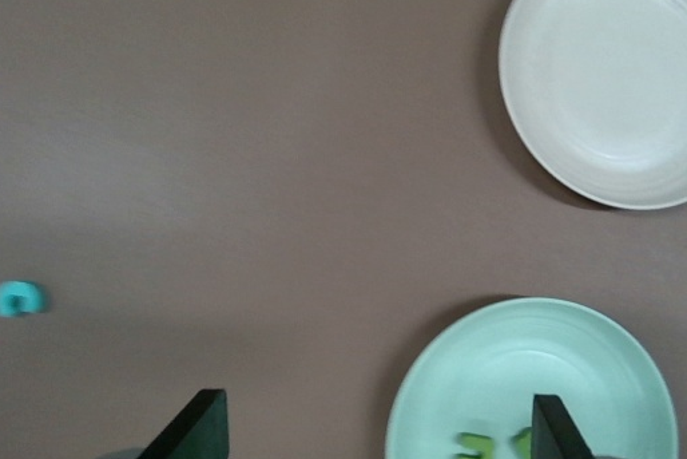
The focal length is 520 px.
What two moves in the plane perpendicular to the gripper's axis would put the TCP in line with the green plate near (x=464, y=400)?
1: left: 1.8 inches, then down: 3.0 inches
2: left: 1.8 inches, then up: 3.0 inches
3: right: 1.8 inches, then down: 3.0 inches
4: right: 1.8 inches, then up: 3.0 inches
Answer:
3
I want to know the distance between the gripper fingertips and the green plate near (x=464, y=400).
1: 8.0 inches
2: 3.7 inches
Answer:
1
